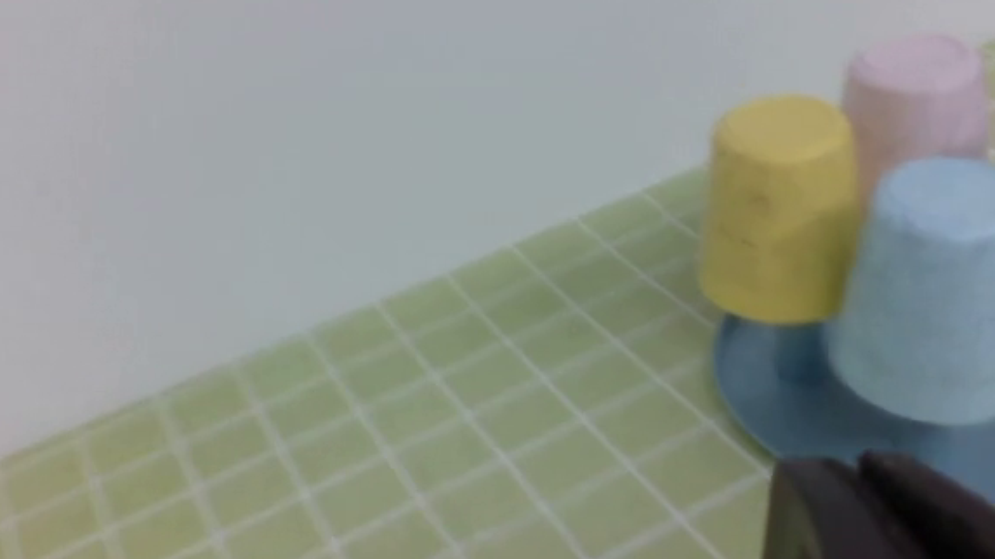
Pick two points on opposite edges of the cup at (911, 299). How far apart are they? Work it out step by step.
True size ≈ 10.7 cm
Endpoints: (911, 162), (911, 419)
Size in pixels = 419 - 162 = 257 px
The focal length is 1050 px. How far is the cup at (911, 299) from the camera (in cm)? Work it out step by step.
Distance = focal length · true size / size in pixels = 1050 · 10.7 / 257 = 43.7 cm
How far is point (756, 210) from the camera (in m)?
0.476
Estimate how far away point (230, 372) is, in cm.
62.2
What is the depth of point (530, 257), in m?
0.665
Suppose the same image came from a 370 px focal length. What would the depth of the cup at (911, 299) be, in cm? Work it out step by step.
Distance = focal length · true size / size in pixels = 370 · 10.7 / 257 = 15.4 cm
